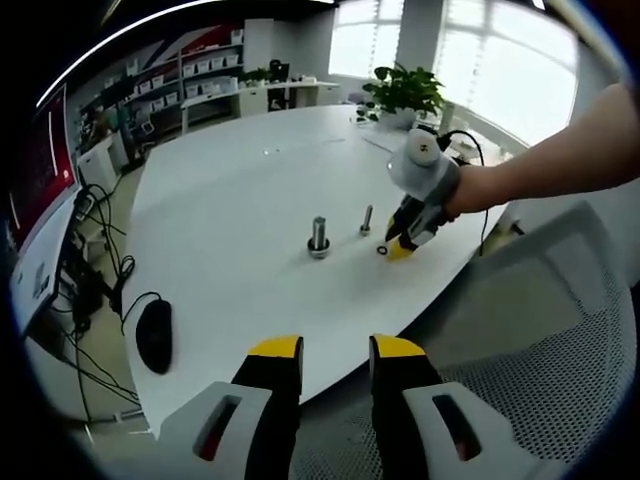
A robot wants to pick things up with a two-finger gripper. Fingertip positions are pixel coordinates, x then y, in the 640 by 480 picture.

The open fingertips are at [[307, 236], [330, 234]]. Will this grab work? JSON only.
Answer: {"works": true}

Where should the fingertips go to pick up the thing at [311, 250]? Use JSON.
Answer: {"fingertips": [[300, 238], [337, 235]]}

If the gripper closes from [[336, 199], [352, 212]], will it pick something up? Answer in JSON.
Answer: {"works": false, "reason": "misses"}

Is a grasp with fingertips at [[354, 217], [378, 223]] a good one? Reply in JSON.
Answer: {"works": true}

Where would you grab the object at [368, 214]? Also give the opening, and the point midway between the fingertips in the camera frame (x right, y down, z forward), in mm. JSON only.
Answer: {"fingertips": [[357, 214], [376, 228]], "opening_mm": 43, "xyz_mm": [57, -38, 361]}

